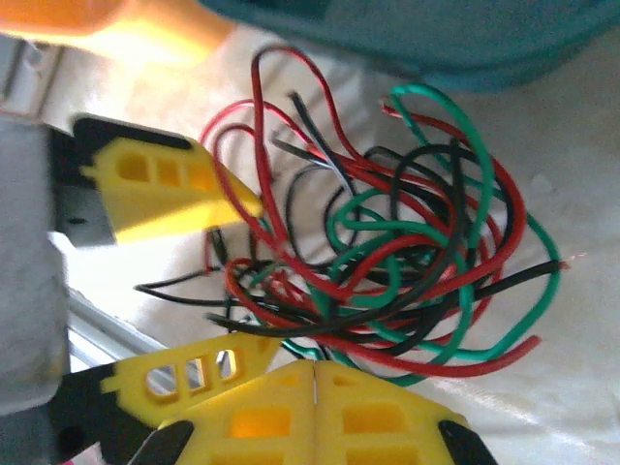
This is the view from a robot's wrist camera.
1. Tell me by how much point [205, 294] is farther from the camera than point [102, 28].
Point [205, 294] sits 64 millimeters further back.
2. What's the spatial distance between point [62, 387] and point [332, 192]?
Roughly 130 millimeters in a straight line.
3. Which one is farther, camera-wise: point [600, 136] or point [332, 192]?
Point [332, 192], by depth.
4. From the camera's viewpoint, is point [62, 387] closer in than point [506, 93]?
Yes.
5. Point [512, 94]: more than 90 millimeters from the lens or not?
Yes.
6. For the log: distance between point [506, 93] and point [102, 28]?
That's roughly 168 millimeters.
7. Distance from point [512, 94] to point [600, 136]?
Straight line: 34 millimeters.
